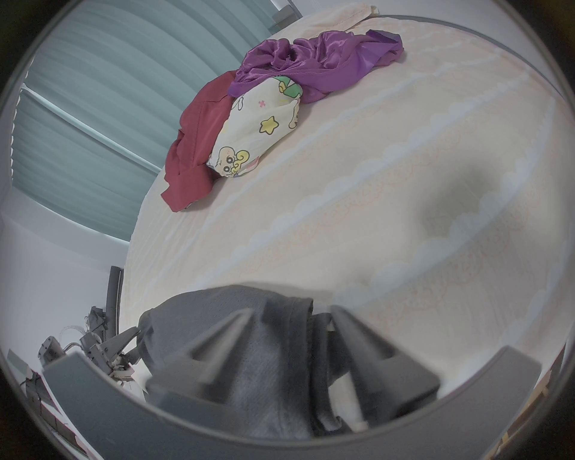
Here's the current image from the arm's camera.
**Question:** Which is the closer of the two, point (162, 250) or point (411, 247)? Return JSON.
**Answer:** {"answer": "point (411, 247)"}

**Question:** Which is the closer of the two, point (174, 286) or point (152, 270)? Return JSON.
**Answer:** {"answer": "point (174, 286)"}

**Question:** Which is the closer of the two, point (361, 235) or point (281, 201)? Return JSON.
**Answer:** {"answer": "point (361, 235)"}

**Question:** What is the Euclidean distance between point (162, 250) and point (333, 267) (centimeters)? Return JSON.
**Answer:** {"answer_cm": 38.9}

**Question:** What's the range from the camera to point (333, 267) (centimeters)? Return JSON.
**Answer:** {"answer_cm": 10.3}

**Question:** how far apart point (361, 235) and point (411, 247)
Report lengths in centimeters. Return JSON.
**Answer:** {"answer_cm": 3.3}

